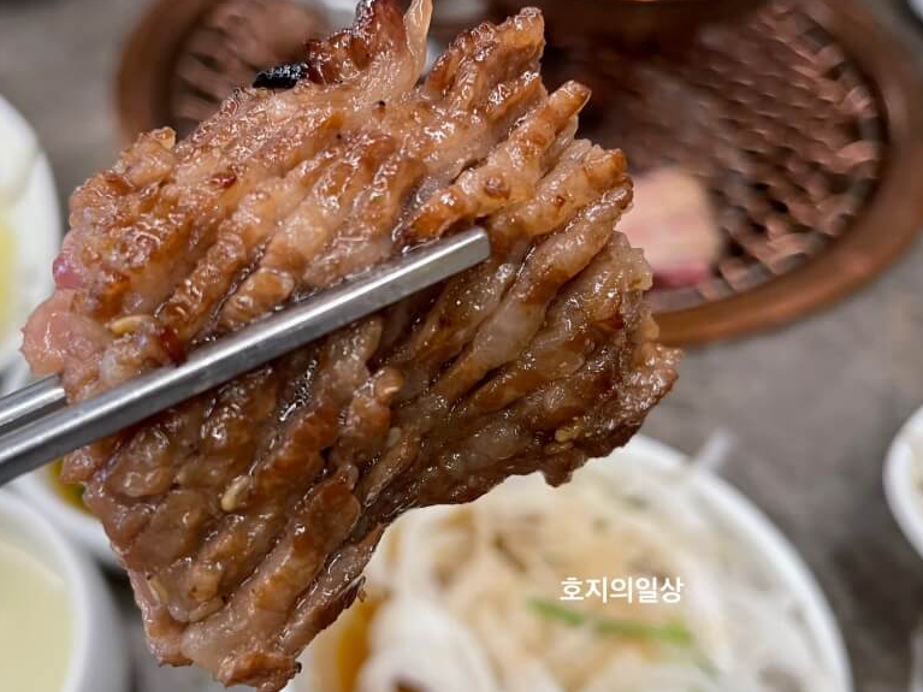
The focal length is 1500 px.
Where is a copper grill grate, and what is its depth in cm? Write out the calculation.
Position in the image: (745, 134)
Edges: (572, 47), (863, 206)
Size in the image = sqrt((863 - 572)^2 + (206 - 47)^2) = 332 px
Physical size ≈ 11.4 cm
Depth = focal length * physical size / size in the image = 1500 * 11.4 / 332 = 51.5 cm
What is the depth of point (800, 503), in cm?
42.3
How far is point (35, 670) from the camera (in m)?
0.369
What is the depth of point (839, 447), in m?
0.436
